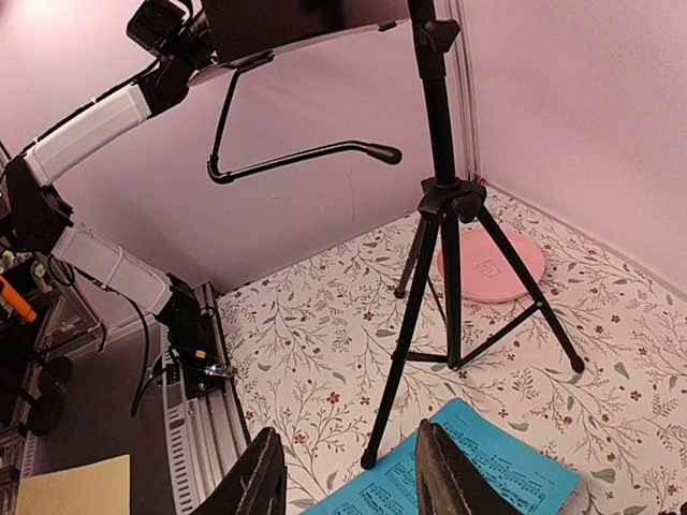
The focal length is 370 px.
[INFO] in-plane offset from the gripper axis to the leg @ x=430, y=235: Right by 8 centimetres, down by 3 centimetres.
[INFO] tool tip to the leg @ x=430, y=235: 25 centimetres.
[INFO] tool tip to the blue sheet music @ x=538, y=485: 35 centimetres.
